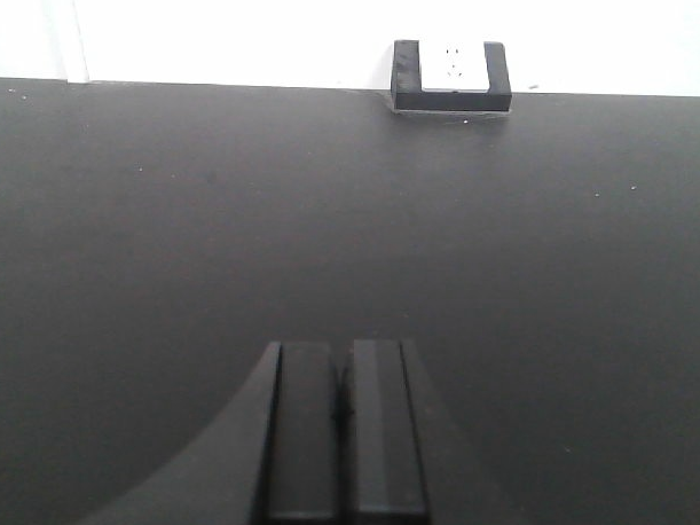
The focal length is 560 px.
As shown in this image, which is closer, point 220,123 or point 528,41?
point 220,123

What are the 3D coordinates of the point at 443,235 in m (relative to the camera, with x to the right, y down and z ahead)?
(0.077, -0.022, 0.462)

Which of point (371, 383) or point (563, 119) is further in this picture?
point (563, 119)

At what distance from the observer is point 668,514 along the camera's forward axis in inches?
10.33

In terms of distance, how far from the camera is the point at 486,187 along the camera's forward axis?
0.542 metres

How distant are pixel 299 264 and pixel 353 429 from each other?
1.090 feet

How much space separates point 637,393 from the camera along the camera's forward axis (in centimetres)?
32.4

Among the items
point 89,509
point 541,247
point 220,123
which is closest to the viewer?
point 89,509

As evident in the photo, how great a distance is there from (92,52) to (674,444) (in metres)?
0.795

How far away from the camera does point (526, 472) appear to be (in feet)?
0.911

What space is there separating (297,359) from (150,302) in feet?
0.960

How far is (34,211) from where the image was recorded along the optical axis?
0.471 m

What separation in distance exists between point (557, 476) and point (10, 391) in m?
0.283

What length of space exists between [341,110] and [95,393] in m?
0.502

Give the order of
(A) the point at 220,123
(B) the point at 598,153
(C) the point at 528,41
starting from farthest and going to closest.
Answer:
(C) the point at 528,41
(A) the point at 220,123
(B) the point at 598,153

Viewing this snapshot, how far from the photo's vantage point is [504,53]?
0.749 m

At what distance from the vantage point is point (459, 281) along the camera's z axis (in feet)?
1.342

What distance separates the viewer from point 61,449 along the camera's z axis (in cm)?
27.7

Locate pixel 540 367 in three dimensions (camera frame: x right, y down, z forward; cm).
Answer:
(11.1, 6.1, 33.9)

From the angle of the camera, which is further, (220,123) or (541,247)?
(220,123)

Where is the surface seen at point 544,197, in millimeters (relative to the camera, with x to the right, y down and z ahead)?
(180, -60, 527)

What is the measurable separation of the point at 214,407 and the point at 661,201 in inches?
17.56

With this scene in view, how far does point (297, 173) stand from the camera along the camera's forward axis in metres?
0.553
